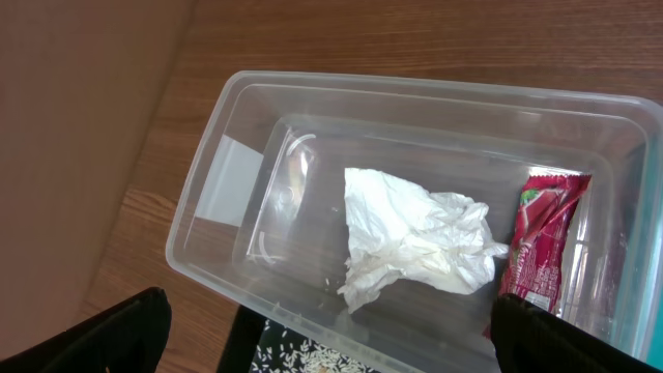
### Depth reading at the spot at pixel (323, 353)?
A: 313 millimeters
B: 572 millimeters
A

### How far back from the lens is the spot at pixel (635, 339)?
A: 65 millimeters
B: 100 millimeters
C: 153 millimeters
D: 236 millimeters
C

### How far from the camera would you say the spot at pixel (357, 161) is?
A: 349 millimeters
B: 219 millimeters
C: 557 millimeters
A

### the depth at the spot at pixel (63, 24)?
A: 278 millimeters
B: 598 millimeters
C: 878 millimeters
D: 408 millimeters
D

### Need depth of the spot at pixel (345, 16) from the camera.
A: 626 millimeters
B: 413 millimeters
C: 272 millimeters
B

### What depth does the camera see the spot at pixel (543, 353) at?
A: 182 millimeters
B: 74 millimeters
C: 116 millimeters
D: 47 millimeters
B

### So how far away from us is the spot at pixel (183, 236) in this picture?
A: 538 millimeters
B: 299 millimeters
C: 967 millimeters
D: 166 millimeters
B

### Find the distance between the spot at pixel (323, 353) and the spot at pixel (345, 16).
A: 633 millimeters
B: 381 millimeters
B

